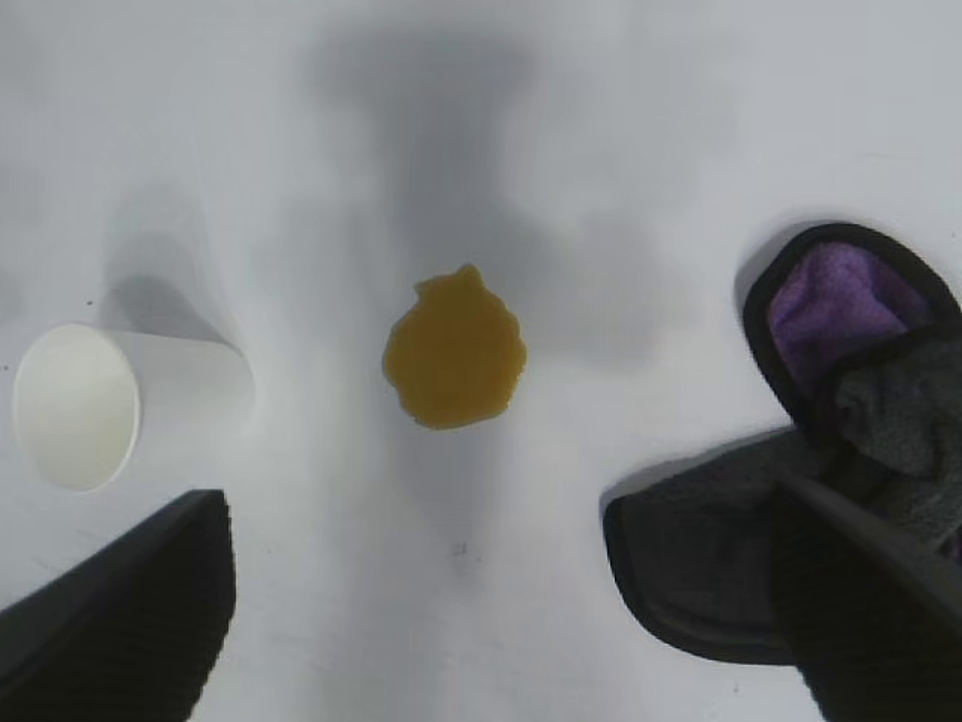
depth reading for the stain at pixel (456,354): 0.327 meters.
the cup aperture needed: 0.055 meters.
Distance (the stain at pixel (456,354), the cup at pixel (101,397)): 0.162 meters.
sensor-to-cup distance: 0.348 meters.
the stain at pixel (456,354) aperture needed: 0.063 meters.
